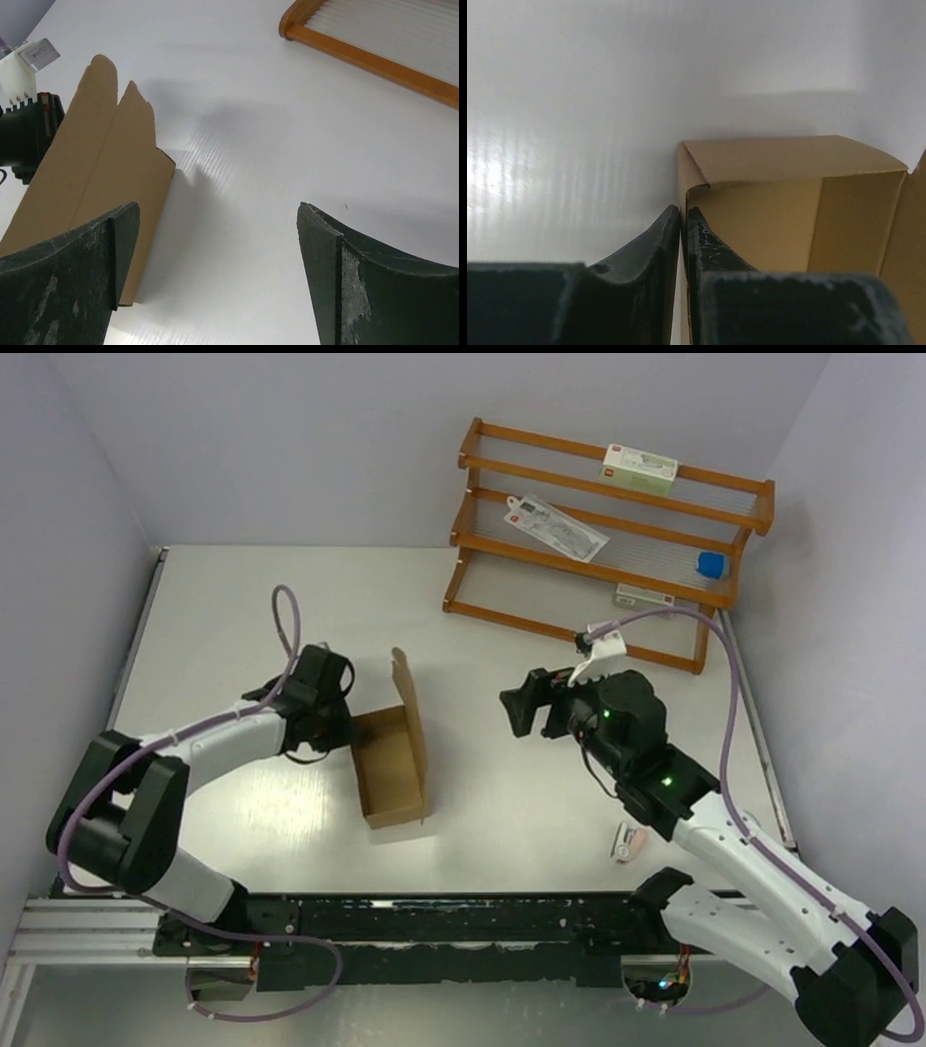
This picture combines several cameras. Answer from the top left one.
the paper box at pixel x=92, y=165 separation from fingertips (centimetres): 16
